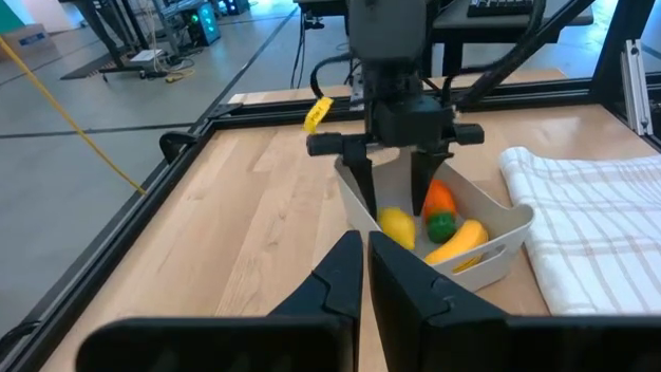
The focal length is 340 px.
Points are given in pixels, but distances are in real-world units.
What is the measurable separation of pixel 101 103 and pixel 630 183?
13.664ft

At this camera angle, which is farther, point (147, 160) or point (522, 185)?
point (147, 160)

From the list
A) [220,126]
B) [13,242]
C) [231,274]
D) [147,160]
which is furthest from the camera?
[147,160]

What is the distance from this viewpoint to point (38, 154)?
273.8cm

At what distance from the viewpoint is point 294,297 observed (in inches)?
2.54

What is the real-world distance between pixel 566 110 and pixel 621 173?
20.4 cm

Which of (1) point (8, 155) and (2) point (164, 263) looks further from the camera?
(1) point (8, 155)

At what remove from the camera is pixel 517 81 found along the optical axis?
2.200 ft

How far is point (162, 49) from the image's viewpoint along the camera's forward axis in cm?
426.0

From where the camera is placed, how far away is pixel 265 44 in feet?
14.205

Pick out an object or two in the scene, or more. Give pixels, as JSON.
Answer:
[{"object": "tupperware", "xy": [512, 222]}]

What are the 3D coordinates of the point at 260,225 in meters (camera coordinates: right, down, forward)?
(-0.094, 0.053, 0.461)

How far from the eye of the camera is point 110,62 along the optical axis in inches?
172.86

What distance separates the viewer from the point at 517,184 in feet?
1.360

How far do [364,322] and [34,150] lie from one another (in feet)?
11.587

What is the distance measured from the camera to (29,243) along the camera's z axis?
6.171ft

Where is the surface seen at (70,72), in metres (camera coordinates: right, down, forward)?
(-3.281, -1.430, 4.322)

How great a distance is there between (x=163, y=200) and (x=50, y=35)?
6915 mm
